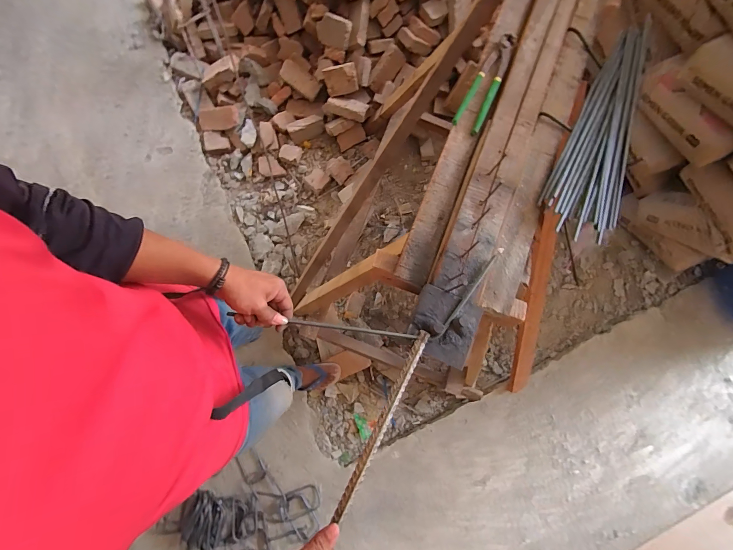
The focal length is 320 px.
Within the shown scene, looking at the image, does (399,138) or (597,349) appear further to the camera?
(597,349)

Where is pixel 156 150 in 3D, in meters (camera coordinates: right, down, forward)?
(-0.923, -0.550, 1.397)

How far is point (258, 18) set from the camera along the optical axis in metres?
1.44

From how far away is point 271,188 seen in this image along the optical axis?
1438mm

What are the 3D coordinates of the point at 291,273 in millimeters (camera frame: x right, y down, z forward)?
(-315, -7, 1342)

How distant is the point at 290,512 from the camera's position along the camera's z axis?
1134 mm

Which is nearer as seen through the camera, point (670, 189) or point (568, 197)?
point (568, 197)

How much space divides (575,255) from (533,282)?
47.9 centimetres

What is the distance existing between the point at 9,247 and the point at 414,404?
126.3 centimetres

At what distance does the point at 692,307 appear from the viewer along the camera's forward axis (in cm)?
128.8

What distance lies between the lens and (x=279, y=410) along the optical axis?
0.71 m

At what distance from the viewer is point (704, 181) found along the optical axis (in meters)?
1.07

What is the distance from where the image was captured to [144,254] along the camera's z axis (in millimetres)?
381

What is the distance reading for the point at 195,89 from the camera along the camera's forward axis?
143.8 cm

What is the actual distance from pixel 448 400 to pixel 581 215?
93.5cm

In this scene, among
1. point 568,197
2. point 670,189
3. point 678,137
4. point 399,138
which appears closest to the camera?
point 568,197

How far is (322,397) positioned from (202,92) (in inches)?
56.53

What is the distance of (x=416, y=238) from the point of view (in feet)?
1.80

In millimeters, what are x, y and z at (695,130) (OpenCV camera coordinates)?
(1063, -466, 1023)

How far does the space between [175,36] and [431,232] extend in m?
1.74

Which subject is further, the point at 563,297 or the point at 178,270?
the point at 563,297

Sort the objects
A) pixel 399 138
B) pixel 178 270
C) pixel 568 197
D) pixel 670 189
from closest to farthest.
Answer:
pixel 178 270 < pixel 568 197 < pixel 399 138 < pixel 670 189

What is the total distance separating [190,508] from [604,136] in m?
1.59
